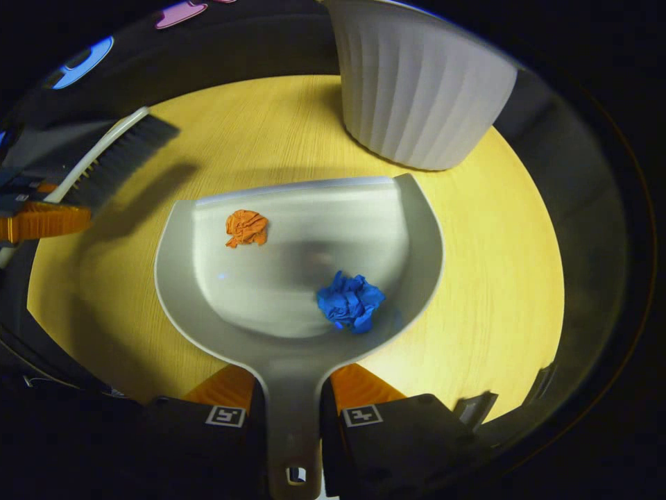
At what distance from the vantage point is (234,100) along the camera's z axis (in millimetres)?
270

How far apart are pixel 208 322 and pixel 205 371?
61 millimetres

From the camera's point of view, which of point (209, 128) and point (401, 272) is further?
point (209, 128)

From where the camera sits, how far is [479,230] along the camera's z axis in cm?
18.9

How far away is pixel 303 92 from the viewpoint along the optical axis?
0.27m

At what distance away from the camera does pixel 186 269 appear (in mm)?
147

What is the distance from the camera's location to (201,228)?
165mm

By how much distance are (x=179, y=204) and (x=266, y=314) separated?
0.13 meters

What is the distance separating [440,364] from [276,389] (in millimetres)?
134

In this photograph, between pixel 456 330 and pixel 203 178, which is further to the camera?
pixel 203 178

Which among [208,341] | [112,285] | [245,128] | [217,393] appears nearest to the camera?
[217,393]

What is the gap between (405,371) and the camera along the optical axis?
0.473 ft

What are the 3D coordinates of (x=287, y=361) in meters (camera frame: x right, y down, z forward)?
(-0.023, 0.072, 0.110)

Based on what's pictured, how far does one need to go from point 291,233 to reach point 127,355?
229 millimetres

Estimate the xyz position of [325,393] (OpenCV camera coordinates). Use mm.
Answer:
(0, 76, 85)

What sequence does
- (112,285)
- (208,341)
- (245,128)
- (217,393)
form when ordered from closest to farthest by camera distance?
1. (217,393)
2. (208,341)
3. (112,285)
4. (245,128)

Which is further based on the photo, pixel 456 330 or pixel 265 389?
pixel 456 330

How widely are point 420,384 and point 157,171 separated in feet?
1.31

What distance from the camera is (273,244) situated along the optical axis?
0.17 meters

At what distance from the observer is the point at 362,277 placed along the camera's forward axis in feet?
0.51

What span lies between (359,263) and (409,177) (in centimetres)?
8.8

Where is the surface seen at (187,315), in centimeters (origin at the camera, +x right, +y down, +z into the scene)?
(-9.5, 5.0, 11.9)

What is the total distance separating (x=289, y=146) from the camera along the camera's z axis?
0.22 meters
